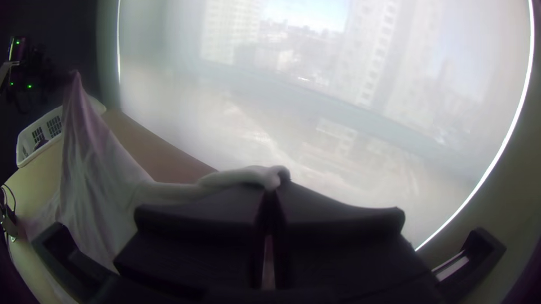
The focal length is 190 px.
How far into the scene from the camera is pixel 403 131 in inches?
18.45

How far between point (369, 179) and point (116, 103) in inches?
62.20

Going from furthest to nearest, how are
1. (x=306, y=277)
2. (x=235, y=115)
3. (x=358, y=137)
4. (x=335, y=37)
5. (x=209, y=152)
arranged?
(x=209, y=152)
(x=235, y=115)
(x=358, y=137)
(x=335, y=37)
(x=306, y=277)

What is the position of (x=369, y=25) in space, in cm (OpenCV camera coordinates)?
(25.0, -26.4, 39.3)

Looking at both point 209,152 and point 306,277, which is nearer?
point 306,277

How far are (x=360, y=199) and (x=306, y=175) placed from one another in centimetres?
22.6

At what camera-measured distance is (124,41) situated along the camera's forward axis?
77.9 centimetres

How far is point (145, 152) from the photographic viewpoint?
0.50 meters

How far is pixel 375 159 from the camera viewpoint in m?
0.54

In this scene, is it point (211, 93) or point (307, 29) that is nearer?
point (307, 29)

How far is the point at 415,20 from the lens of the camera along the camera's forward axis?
0.33m

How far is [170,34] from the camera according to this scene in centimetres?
64.4

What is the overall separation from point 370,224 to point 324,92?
52.9 centimetres

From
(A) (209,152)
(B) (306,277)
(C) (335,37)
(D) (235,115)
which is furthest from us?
(A) (209,152)

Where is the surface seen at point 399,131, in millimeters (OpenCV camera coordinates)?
(374, 7, 474)

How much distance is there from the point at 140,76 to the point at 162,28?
1.051 ft

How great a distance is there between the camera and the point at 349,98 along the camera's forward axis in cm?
50.8

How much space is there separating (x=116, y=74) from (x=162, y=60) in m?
0.57

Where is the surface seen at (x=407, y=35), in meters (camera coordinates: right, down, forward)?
(0.345, -0.237, 0.358)

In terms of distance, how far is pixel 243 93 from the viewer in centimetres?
64.0

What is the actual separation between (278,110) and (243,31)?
27.5 centimetres

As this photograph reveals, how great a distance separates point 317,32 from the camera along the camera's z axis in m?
0.46

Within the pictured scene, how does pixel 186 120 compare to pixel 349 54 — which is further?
pixel 186 120
